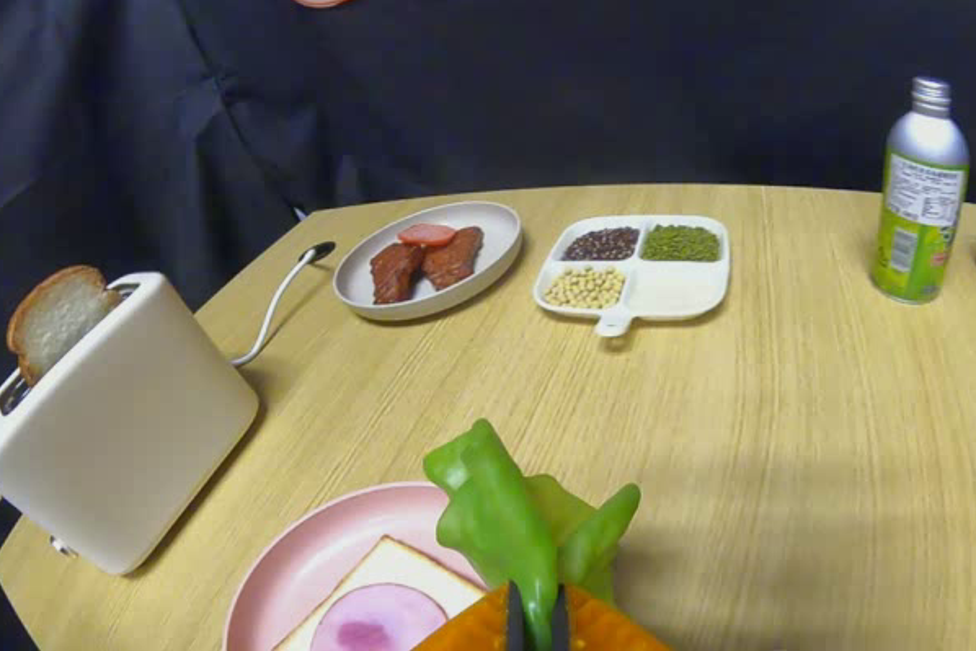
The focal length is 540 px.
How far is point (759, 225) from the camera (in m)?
0.464
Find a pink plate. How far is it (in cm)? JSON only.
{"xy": [319, 549], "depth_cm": 27.3}
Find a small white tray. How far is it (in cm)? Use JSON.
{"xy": [674, 291], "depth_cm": 40.1}
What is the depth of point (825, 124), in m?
0.504
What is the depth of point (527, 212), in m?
0.599
